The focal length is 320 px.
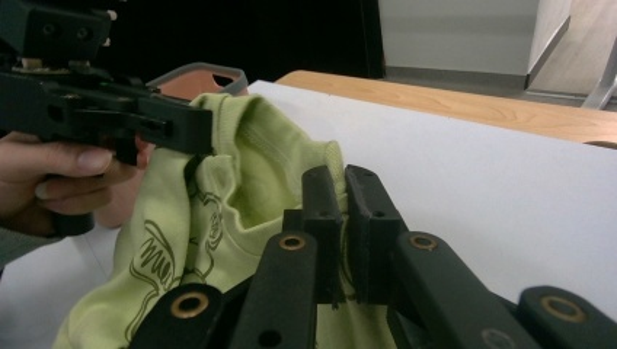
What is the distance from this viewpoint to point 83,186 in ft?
0.657

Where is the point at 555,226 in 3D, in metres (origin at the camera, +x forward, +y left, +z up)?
(0.244, -0.193, -0.041)

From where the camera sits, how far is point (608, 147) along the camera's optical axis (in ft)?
1.035

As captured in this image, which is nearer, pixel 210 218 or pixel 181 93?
pixel 210 218

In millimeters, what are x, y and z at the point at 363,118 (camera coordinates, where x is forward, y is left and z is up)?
(437, -76, 77)

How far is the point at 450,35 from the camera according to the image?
157.4 cm

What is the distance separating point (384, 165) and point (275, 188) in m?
0.220

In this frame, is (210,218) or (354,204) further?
(210,218)

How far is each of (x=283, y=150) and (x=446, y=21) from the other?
5.668 ft

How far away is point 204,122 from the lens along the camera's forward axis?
160mm

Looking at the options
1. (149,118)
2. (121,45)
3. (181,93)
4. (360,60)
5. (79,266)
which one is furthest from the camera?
(360,60)

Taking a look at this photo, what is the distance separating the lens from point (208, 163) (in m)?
0.164

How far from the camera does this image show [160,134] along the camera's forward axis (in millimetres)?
163

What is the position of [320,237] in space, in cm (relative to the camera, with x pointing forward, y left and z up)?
(7.9, -0.3, -1.6)

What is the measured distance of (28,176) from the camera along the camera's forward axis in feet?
0.589

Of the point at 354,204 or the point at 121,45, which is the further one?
the point at 121,45

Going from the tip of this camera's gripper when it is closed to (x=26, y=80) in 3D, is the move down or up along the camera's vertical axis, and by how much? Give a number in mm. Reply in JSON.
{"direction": "up", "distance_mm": 52}

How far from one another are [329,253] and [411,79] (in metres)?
1.928

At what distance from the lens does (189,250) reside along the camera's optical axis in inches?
6.95

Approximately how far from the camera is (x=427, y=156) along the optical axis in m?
0.343

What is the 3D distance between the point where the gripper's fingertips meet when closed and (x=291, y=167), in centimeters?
3.5

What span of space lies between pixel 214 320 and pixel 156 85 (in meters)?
0.549

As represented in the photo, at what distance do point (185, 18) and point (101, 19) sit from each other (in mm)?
1171

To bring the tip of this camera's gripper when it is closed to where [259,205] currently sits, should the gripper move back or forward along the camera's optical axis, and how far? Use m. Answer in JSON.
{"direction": "forward", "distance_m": 0.048}

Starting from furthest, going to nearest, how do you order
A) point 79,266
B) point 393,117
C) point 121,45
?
point 121,45, point 393,117, point 79,266

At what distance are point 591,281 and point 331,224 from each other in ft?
0.760

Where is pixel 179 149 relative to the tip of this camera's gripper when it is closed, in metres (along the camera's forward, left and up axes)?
(0.050, 0.075, 0.019)
